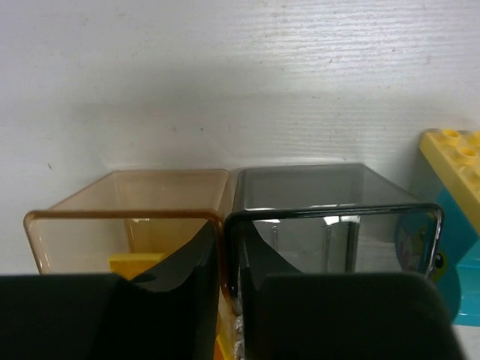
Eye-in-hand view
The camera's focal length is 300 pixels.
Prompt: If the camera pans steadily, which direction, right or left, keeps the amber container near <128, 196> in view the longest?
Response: Left.

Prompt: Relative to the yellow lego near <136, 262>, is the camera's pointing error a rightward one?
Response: Yes.

